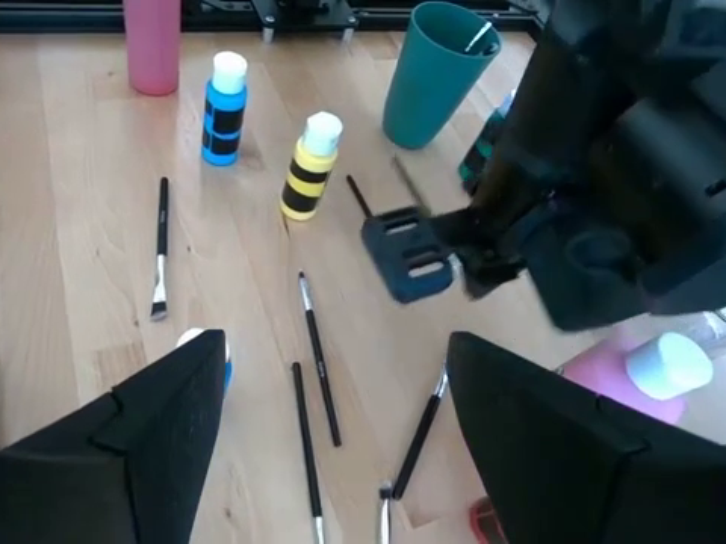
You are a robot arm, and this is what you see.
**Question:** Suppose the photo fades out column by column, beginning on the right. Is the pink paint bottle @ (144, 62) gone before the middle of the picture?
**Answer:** No.

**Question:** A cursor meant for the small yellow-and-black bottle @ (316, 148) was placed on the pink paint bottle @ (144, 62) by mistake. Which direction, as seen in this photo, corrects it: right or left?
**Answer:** Right.

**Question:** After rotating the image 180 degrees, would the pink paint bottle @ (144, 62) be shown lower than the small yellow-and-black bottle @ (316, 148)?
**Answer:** Yes.

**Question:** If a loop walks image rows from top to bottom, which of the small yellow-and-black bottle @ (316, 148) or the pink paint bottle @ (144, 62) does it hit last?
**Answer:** The small yellow-and-black bottle.

